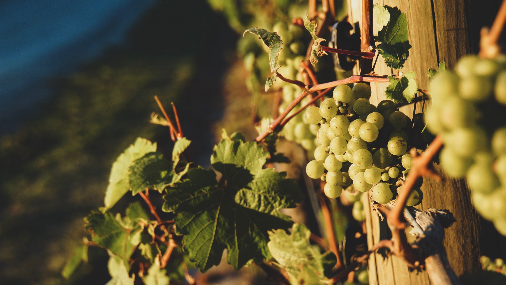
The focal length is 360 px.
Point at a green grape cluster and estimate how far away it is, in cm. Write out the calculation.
Pixel: (358, 146)
Opposite edges: (327, 98), (410, 205)
Span in pixels = √((410 - 327)² + (205 - 98)²) = 135 px
Physical span ≈ 9.2 cm
Depth = focal length · physical span / span in pixels = 360 · 9.2 / 135 = 24.5 cm
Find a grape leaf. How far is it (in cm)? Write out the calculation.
Pixel: (231, 205)
Opposite edges: (185, 250), (272, 169)
Span in pixels = √((272 - 185)² + (250 - 169)²) = 119 px
Physical span ≈ 10.1 cm
Depth = focal length · physical span / span in pixels = 360 · 10.1 / 119 = 30.6 cm
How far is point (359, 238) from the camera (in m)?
0.35
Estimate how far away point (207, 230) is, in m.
0.30
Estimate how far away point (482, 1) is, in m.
0.25
